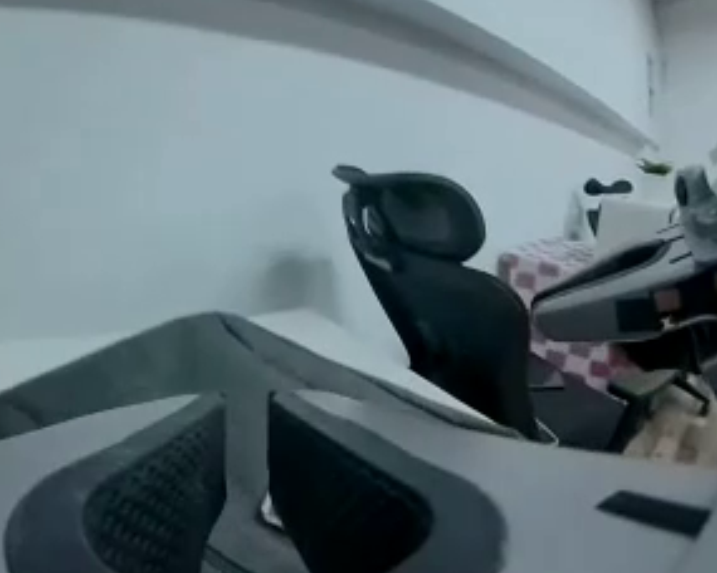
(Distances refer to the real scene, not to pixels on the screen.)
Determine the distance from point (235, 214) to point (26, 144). 460 millimetres
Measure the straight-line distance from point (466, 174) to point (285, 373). 1196 millimetres
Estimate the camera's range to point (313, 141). 888 millimetres
